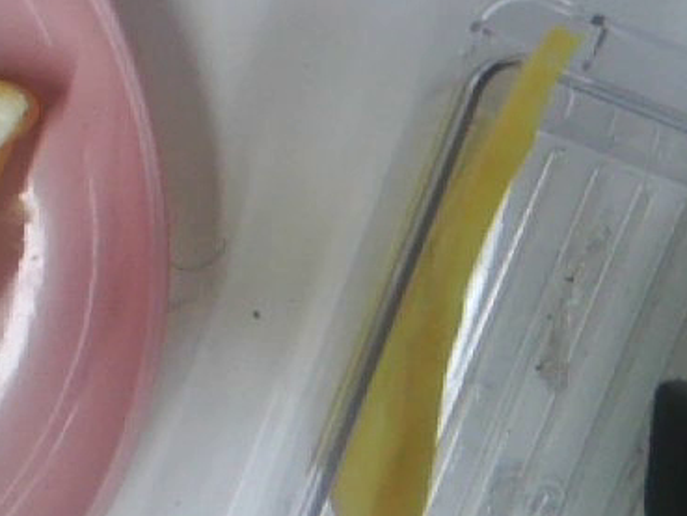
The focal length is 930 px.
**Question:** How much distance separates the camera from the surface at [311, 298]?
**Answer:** 207 millimetres, roughly.

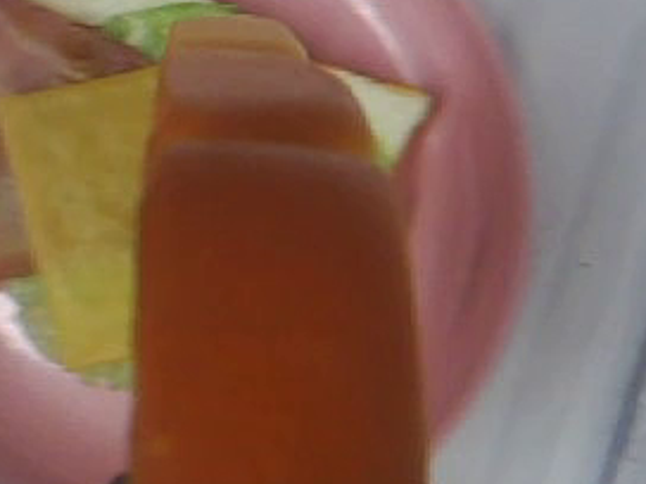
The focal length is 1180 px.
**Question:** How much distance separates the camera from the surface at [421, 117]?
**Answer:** 340 millimetres, roughly.

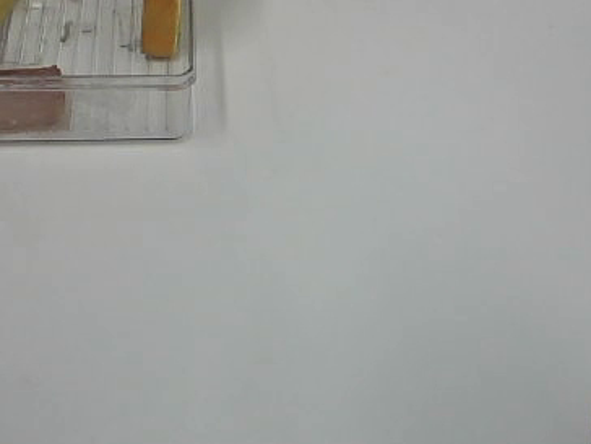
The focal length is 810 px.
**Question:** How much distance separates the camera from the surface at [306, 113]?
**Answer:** 471 millimetres, roughly.

